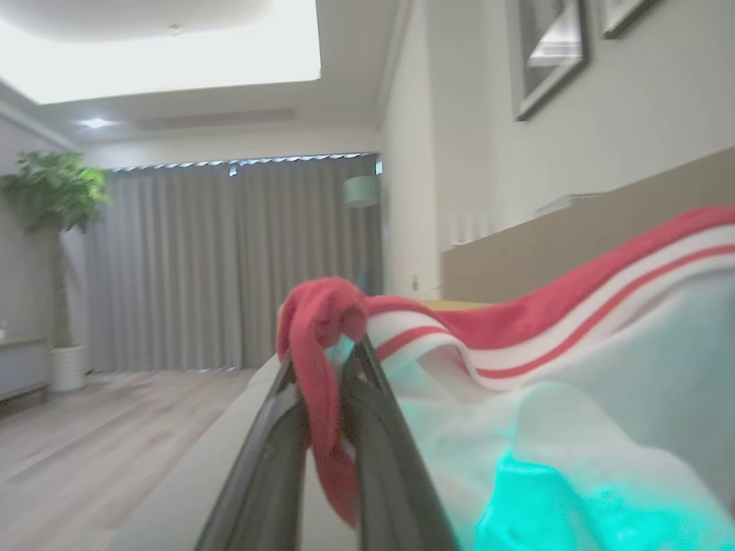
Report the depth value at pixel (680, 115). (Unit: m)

approx. 0.889 m

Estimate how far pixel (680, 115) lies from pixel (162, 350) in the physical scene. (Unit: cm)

approx. 398.5 cm

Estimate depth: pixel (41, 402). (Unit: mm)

approx. 2429 mm

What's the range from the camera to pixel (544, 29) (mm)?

approx. 1364 mm

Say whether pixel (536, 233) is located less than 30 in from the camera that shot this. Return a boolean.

false

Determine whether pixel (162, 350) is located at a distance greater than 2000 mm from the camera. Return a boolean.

true

